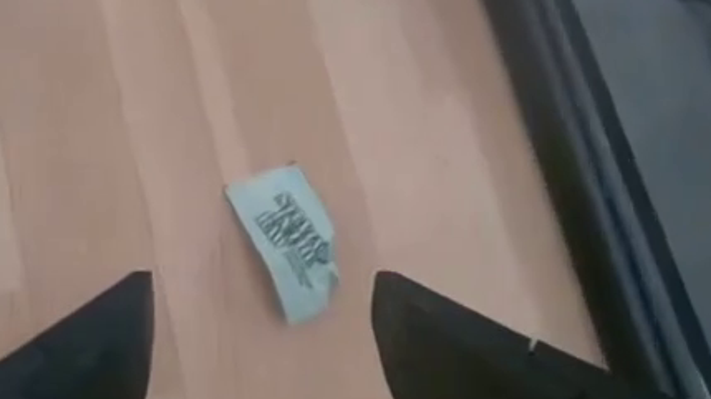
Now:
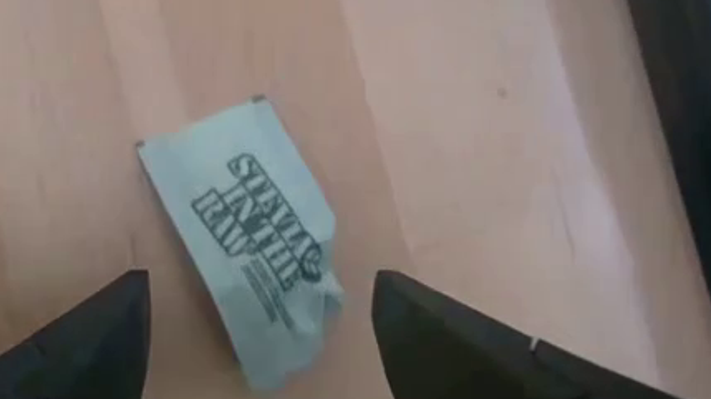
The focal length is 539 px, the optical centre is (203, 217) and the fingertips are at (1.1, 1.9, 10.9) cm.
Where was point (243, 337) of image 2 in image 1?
[285, 292]
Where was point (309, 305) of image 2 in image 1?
[320, 276]
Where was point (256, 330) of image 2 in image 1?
[292, 288]
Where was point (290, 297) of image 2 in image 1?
[311, 271]
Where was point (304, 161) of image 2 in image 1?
[318, 197]
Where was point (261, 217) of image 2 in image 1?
[293, 227]
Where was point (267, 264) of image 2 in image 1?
[297, 252]
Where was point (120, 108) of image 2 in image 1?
[215, 167]
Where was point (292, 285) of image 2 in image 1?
[311, 264]
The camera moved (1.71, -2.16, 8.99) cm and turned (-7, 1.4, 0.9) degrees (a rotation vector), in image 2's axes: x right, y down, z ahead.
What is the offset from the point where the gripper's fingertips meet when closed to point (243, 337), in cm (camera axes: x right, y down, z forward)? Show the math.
Same point in image 1: (285, 292)
Lens distortion: small
With the camera's turn undone = (285, 292) rotated by (7, -1.4, -0.9) degrees = (272, 224)
Parallax in y = 224 − 337 = -113 px
Pixels from centre = 224 − 217 = 7 px
Depth = (focal length × move down − pixels from centre × move ahead) / parallax = (539 × (-2.16) − 7 × 8.99) / (-113) = (-1164.24 − 62.93) / (-113) = -1227.17 / (-113) = 10.9 cm
Right of the camera = (x − centre x) × depth / focal length = (243 − 203) × 10.9 / 539 = 0.8 cm
Down from the camera = (y − centre y) × depth / focal length = (337 − 217) × 10.9 / 539 = 2.4 cm
Offset = (right, down, depth) − fingertips = (0.8, 2.4, 10.9) − (1.1, 1.9, 10.9) = (-0.3, 0.5, 0.0) cm
If I closed now, would that point be between the fingertips? yes
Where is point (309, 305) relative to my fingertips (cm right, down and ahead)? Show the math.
Same point in image 1: (320, 276)
Lens distortion: small
With the camera's turn undone = (320, 276) rotated by (7, -1.4, -0.9) degrees = (306, 208)
Parallax in y = 208 − 305 = -97 px
Pixels from centre = 208 − 217 = -9 px
Depth = (focal length × move down − pixels from centre × move ahead) / parallax = (539 × (-2.16) − (-9) × 8.99) / (-97) = (-1164.24 − (-80.91)) / (-97) = -1083.33 / (-97) = 11.2 cm
Right of the camera = (x − centre x) × depth / focal length = (309 − 203) × 11.2 / 539 = 2.2 cm
Down from the camera = (y − centre y) × depth / focal length = (305 − 217) × 11.2 / 539 = 1.8 cm
Offset = (right, down, depth) − fingertips = (2.2, 1.8, 11.2) − (1.1, 1.9, 10.9) = (1.1, -0.1, 0.3) cm
If I closed now, would that point be between the fingertips? yes
